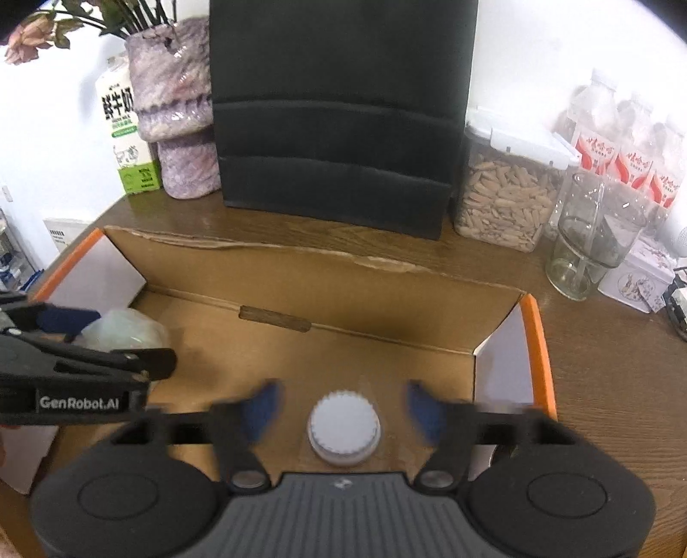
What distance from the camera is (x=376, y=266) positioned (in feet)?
0.593

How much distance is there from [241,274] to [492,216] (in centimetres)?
24.2

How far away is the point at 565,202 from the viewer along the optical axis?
24.5 centimetres

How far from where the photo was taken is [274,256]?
0.194 m

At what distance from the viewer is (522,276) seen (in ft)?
0.918

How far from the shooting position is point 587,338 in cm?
22.9

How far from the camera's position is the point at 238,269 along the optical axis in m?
0.211

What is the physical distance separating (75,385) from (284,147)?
0.285 metres

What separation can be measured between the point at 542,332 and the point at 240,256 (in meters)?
0.187

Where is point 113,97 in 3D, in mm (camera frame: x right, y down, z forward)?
(-319, -295, 278)

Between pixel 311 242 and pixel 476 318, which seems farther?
pixel 311 242

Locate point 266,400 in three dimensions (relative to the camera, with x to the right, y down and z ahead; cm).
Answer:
(-2.8, 3.3, 11.0)

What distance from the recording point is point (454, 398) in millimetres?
196

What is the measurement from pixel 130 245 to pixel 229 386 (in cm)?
14.8

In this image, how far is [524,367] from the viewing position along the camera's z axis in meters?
0.146

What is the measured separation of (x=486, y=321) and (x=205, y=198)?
1.185ft

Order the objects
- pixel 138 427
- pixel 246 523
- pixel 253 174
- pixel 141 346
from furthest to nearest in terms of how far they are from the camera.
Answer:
pixel 253 174 > pixel 141 346 > pixel 138 427 > pixel 246 523

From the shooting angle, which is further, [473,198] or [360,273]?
[473,198]

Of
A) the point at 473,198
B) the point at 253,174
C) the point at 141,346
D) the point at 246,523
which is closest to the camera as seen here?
the point at 246,523

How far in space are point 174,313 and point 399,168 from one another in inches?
9.31

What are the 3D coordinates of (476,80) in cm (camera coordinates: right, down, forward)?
(15.0, -26.1, 27.0)

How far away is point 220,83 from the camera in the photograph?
0.247 meters

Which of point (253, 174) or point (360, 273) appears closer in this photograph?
point (360, 273)
